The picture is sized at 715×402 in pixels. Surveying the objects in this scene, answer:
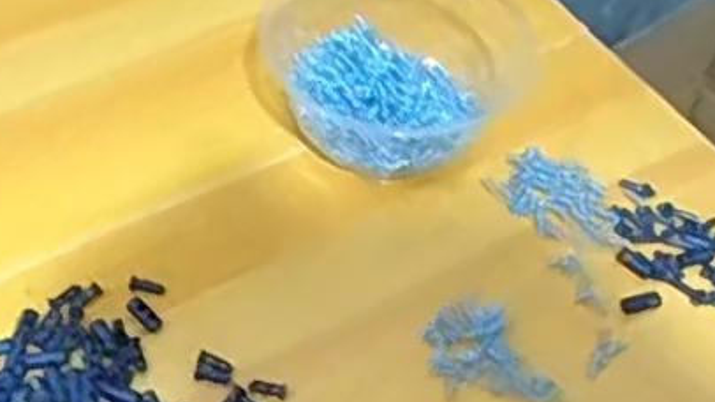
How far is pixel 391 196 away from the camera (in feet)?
1.70

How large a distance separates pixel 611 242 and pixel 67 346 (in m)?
0.27

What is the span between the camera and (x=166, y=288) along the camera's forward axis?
0.48 m

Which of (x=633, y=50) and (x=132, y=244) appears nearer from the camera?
(x=132, y=244)

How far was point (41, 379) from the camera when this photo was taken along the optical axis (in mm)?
440

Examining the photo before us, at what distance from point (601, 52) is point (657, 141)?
7.1 cm

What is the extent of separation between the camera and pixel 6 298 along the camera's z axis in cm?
47.4

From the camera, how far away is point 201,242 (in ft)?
1.63

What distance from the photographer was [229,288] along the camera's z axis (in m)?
0.48

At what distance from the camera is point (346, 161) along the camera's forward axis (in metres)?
0.53

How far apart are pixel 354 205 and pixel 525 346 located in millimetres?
109

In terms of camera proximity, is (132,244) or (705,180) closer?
(132,244)

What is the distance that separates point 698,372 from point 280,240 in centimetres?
20.6

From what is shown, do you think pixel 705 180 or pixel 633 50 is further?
pixel 633 50

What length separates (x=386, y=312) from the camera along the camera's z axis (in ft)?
1.59

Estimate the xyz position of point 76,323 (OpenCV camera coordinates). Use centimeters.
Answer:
(-12.8, 5.6, 46.1)

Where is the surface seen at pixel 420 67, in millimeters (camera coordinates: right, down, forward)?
(34, -72, 568)

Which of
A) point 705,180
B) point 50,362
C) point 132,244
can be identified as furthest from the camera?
point 705,180

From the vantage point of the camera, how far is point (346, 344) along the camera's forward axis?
0.47 metres

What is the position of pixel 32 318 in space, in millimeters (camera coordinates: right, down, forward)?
(-148, 53, 461)

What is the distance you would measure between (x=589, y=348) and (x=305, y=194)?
157mm

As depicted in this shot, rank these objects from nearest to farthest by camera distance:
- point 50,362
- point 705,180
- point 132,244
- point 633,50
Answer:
point 50,362, point 132,244, point 705,180, point 633,50
